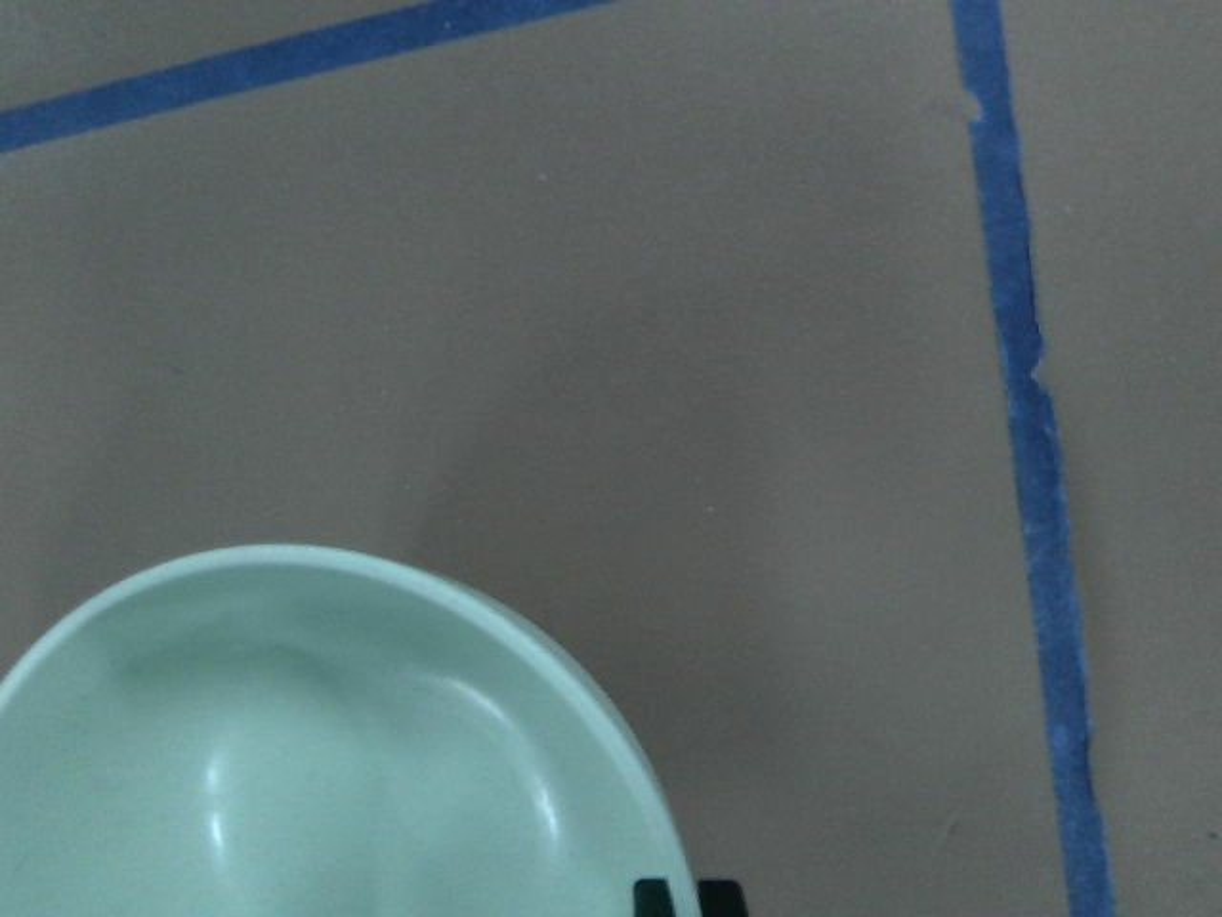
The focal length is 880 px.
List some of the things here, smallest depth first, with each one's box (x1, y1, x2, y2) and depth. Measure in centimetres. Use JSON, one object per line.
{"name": "blue tape", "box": [951, 0, 1115, 917], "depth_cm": 20.1}
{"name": "blue tape", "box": [0, 0, 609, 153], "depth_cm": 21.1}

